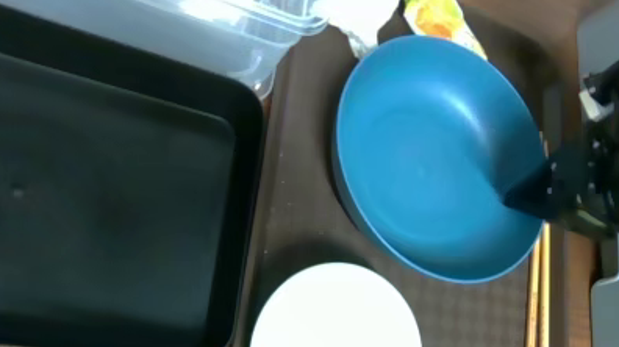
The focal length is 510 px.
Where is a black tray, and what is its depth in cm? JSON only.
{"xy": [52, 153], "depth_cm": 31.5}
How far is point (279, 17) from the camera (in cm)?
28.9
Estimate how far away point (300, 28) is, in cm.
29.7
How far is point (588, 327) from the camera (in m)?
0.493
